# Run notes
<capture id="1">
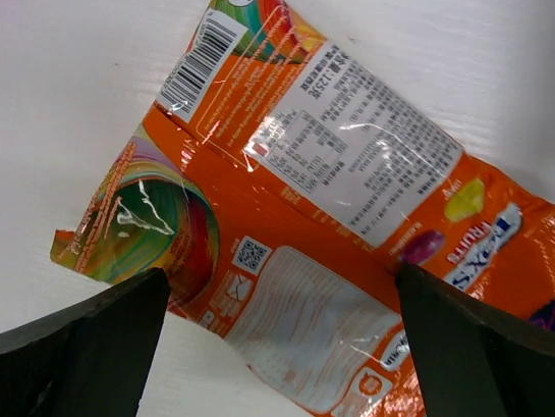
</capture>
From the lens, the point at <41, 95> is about 16.5 cm away.
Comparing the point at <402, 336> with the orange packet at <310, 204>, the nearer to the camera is the orange packet at <310, 204>.
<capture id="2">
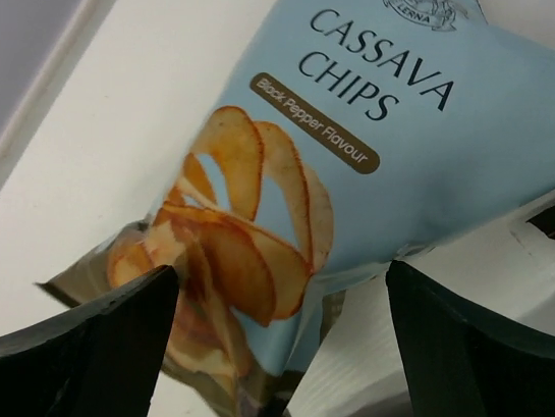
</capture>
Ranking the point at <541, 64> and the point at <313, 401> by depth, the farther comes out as the point at <313, 401>.
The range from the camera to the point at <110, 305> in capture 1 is 10.5 cm.
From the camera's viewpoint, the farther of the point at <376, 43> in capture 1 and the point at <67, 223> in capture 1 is the point at <67, 223> in capture 1.
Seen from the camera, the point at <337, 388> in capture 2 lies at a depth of 24.6 cm.
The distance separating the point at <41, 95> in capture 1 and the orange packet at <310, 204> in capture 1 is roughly 11.7 cm.
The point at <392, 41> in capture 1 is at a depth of 15.1 cm.
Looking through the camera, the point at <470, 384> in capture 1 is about 8.6 cm away.
